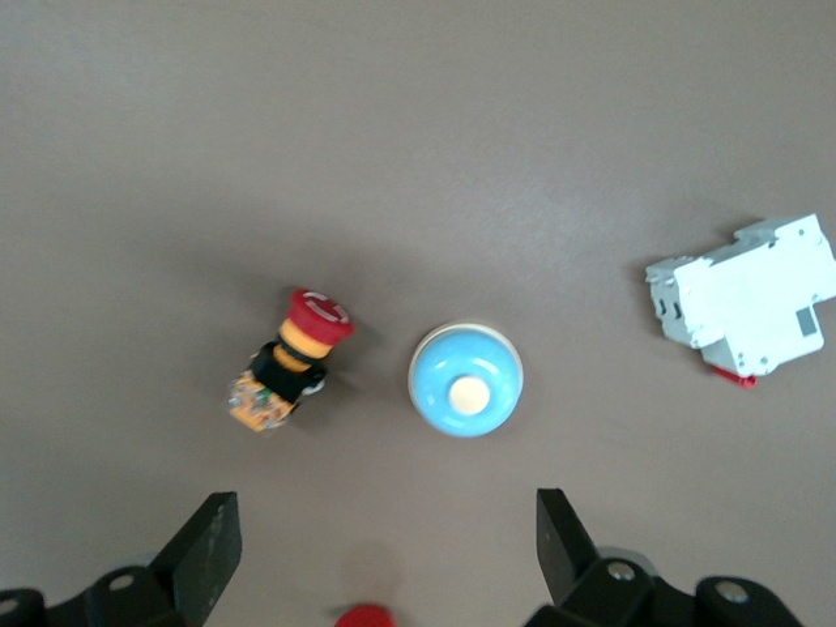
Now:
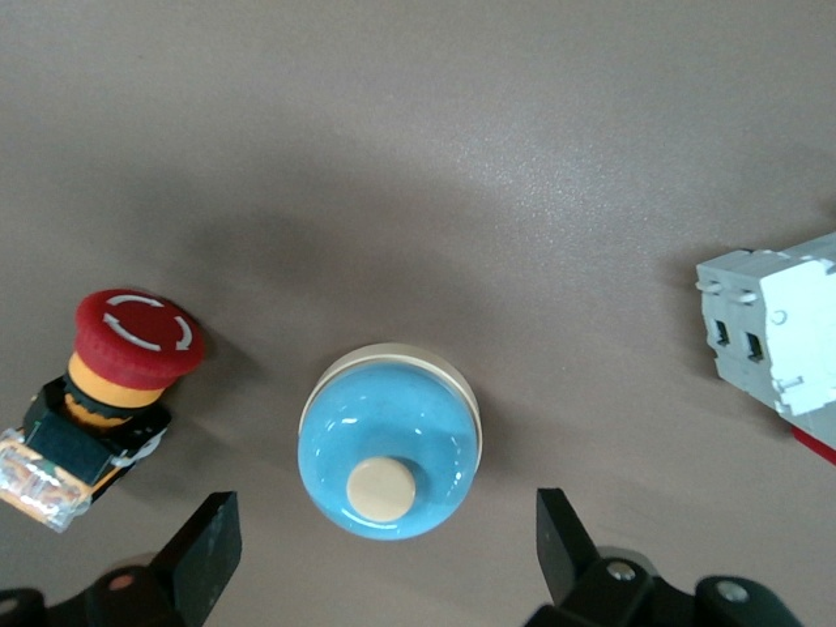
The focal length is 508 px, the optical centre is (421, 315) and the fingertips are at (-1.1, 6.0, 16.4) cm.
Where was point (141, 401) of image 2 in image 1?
[320, 354]
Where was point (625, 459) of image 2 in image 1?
[610, 390]
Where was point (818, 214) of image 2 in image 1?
[715, 236]
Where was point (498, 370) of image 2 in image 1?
[529, 336]
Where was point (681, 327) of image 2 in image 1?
[639, 305]
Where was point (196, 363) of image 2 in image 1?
[351, 332]
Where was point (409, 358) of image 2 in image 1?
[477, 327]
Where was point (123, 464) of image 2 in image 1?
[309, 392]
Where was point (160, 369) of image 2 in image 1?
[337, 331]
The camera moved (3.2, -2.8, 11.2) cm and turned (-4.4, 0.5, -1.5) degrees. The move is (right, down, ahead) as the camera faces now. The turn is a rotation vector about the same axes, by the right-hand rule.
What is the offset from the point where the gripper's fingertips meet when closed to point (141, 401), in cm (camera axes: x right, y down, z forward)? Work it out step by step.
Match in image 1: (320, 354)
Lens distortion: small
Corrected for the turn = (320, 354) rotated by (4.4, -0.5, 1.5) degrees = (315, 312)
Disparity in x = 315 − 141 = 174 px
Pixels from centre = 315 − 421 = -106 px
Depth = (focal length × move right − pixels from centre × move ahead) / disparity = (508 × 3.2 − (-106) × 11.2) / 174 = (1625.6 − (-1187.2)) / 174 = 2812.8 / 174 = 16.2 cm
Right of the camera = (x − centre x) × depth / focal length = (141 − 421) × 16.2 / 508 = -8.9 cm
Down from the camera = (y − centre y) × depth / focal length = (401 − 315) × 16.2 / 508 = 2.7 cm
Offset = (right, down, depth) − fingertips = (-8.9, 2.7, 16.2) − (-1.1, 6.0, 16.4) = (-7.8, -3.3, -0.2) cm
Between the fingers? no
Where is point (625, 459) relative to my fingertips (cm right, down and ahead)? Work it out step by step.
Match in image 1: (610, 390)
Lens distortion: small
Corrected for the turn = (610, 390) rotated by (4.4, -0.5, 1.5) degrees = (602, 355)
Disparity in y = 355 − 459 = -104 px
Pixels from centre = 355 − 315 = 40 px
Depth = (focal length × move down − pixels from centre × move ahead) / disparity = (508 × (-2.8) − 40 × 11.2) / (-104) = (-1422.4 − 448) / (-104) = -1870.4 / (-104) = 18.0 cm
Right of the camera = (x − centre x) × depth / focal length = (625 − 421) × 18.0 / 508 = 7.2 cm
Down from the camera = (y − centre y) × depth / focal length = (459 − 315) × 18.0 / 508 = 5.1 cm
Offset = (right, down, depth) − fingertips = (7.2, 5.1, 18.0) − (-1.1, 6.0, 16.4) = (8.3, -0.9, 1.6) cm
Between the fingers? no
